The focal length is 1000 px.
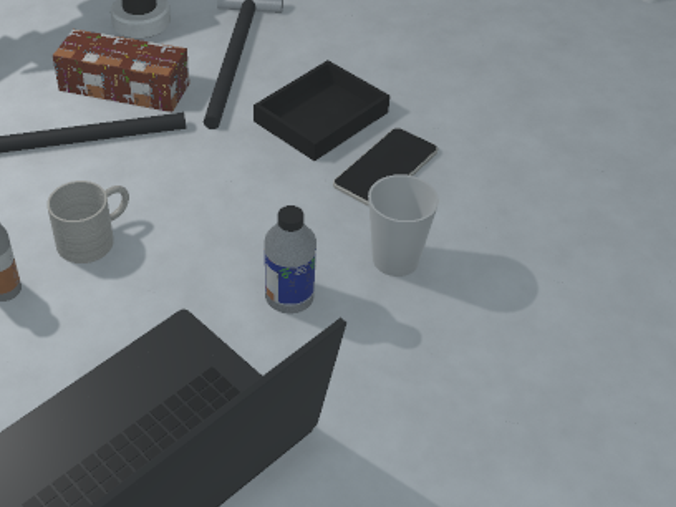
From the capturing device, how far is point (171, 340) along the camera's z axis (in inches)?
46.35

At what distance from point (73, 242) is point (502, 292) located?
53.6 centimetres

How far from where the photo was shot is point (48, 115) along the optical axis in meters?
1.473

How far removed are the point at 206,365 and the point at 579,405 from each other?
41.4 cm

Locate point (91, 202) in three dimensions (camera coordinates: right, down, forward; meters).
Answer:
(-0.323, -0.066, 1.290)

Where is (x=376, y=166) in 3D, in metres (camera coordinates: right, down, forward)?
(0.053, -0.121, 1.410)

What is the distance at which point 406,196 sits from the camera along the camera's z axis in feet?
4.159

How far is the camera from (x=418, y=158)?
1425mm

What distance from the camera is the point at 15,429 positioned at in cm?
107.9

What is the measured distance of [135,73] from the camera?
1450 millimetres

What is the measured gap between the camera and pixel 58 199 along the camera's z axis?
1264mm

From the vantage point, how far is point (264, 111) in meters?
1.446

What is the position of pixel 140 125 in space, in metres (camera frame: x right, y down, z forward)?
(-0.287, -0.187, 1.430)

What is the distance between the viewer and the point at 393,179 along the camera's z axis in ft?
4.103
